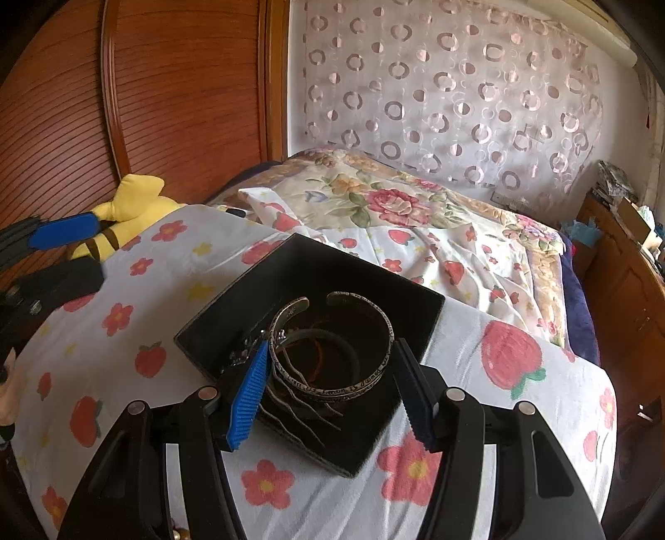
Can you measure the point at (137, 162) to the yellow plush toy at pixel (125, 208) in centimetres? Just the number. 25.9
Say the depth of the point at (490, 87). Measure in centimetres. Just the number. 105.5
I wonder if the yellow plush toy at pixel (125, 208) is further away from the camera than the point at (137, 162). Return a boolean. False
Looking at this photo, what's the depth of the point at (125, 238) in centimetres? Just the number. 46.1
How far is it from the point at (338, 497) over to the point at (477, 295) in centimetres? Just the number. 56.8
Between the point at (226, 142) and the point at (338, 497), which is further from where the shot was taken? point at (226, 142)
How far does the camera sit from the point at (477, 295) in centimetres? Just the number. 55.2
Tell me the distance from the viewpoint to the point at (439, 309). Measure in centimetres. Just the number. 15.4
